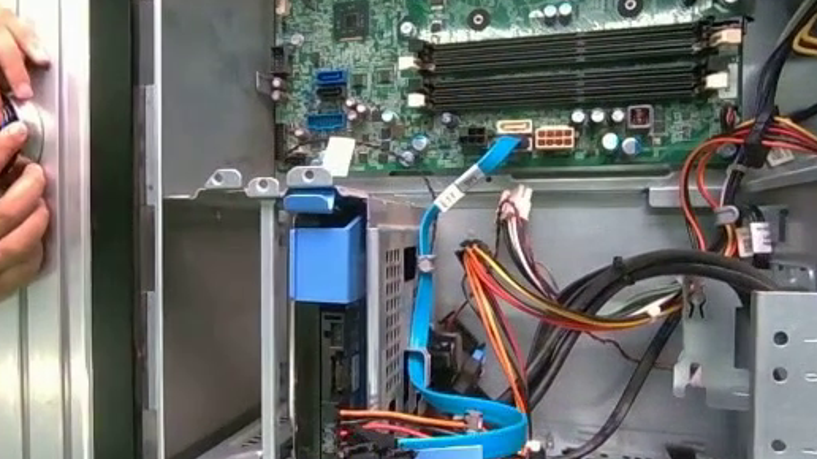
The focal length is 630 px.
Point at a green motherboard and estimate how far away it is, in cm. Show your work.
Location: (455, 5)
Edges: (276, 15), (738, 15)
Apparent size = 738 - 276 = 462 px
Actual size: about 24.7 cm
Depth = focal length * actual size / apparent size = 630 * 24.7 / 462 = 33.7 cm
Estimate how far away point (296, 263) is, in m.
0.229
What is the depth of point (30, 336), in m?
0.476
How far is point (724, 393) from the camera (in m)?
0.272
